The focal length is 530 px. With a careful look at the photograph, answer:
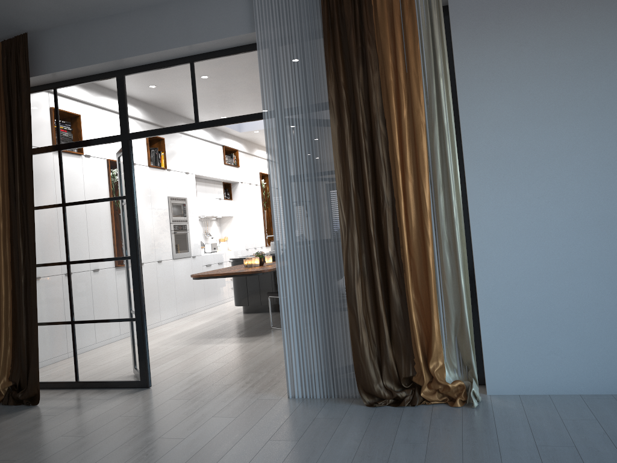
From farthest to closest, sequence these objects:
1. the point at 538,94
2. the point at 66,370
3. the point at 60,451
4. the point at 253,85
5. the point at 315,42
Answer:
the point at 66,370 > the point at 253,85 > the point at 315,42 > the point at 538,94 > the point at 60,451

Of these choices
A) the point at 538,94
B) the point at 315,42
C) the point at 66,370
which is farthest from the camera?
the point at 66,370

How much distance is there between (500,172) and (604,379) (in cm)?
145

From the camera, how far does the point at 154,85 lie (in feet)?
14.7

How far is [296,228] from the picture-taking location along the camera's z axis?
3844 mm

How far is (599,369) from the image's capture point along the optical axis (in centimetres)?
335

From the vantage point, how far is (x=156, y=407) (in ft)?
12.8

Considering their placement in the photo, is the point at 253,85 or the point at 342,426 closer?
the point at 342,426

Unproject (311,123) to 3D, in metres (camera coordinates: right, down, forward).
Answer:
(0.02, -0.67, 3.82)

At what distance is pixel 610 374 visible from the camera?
131 inches

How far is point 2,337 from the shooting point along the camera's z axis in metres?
4.40

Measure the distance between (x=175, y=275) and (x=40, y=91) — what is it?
14.0ft

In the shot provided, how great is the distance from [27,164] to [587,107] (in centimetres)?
420

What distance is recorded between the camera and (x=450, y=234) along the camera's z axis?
3524 millimetres

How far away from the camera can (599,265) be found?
3.35 metres

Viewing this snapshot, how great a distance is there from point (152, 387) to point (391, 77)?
10.3ft

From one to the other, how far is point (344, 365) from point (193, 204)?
6.14m

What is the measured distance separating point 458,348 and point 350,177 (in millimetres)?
1344

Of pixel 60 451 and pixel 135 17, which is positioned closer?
pixel 60 451

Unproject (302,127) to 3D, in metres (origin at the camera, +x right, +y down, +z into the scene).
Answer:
(-0.05, -0.65, 3.84)

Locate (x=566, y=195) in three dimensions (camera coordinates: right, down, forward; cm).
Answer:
(164, -14, 341)

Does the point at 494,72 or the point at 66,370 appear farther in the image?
the point at 66,370

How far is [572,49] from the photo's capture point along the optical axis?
340 cm
